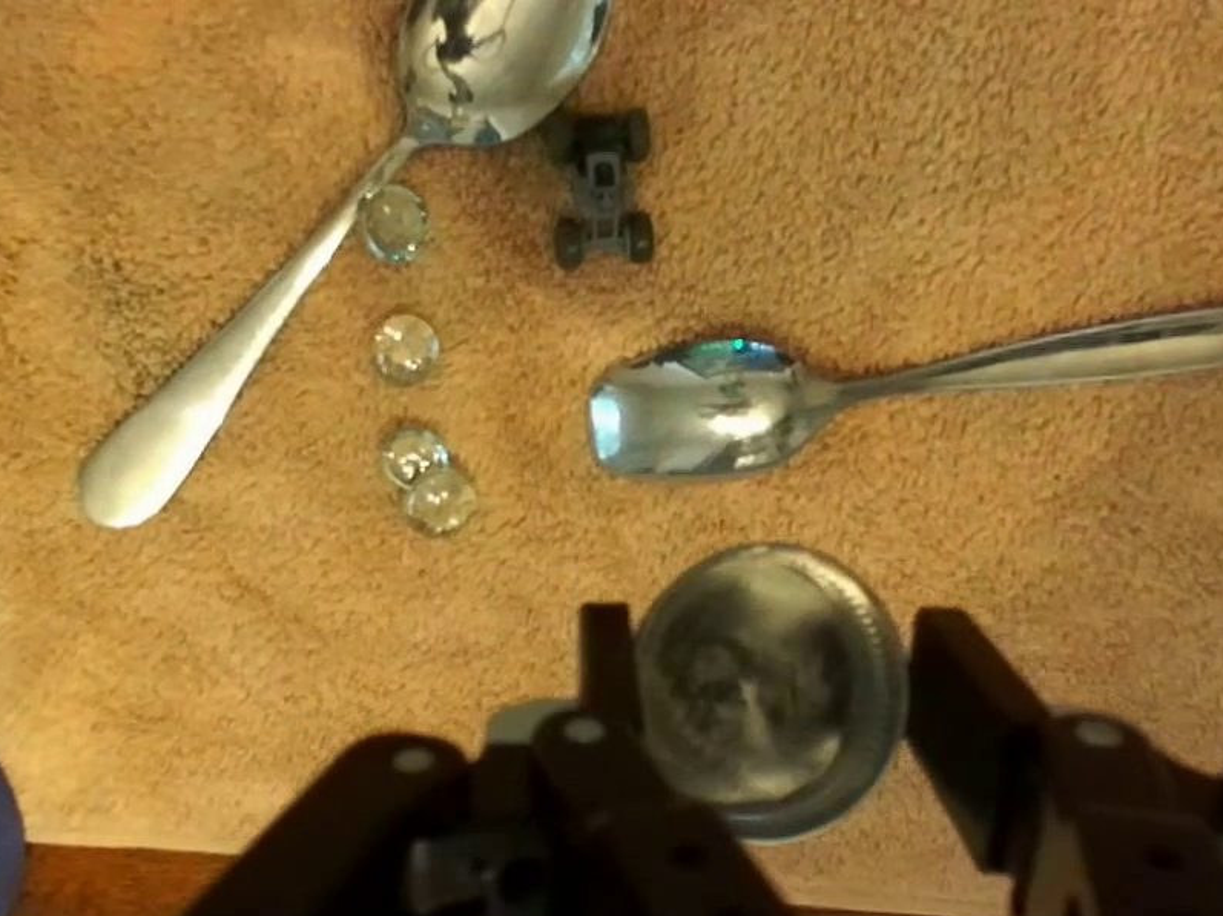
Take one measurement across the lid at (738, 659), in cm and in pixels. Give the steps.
Physical size ≈ 4.6 cm
Opposite edges: (661, 593), (878, 778)
Apparent size = √((878 - 661)² + (778 - 593)²) = 285 px
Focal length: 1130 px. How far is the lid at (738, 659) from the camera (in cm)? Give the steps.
Depth = focal length · physical size / apparent size = 1130 · 4.6 / 285 = 18.2 cm
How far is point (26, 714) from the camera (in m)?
0.317
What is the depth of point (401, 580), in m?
0.316
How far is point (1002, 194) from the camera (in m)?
0.298
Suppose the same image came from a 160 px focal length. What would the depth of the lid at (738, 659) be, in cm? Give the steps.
Depth = focal length · physical size / apparent size = 160 · 4.6 / 285 = 2.6 cm
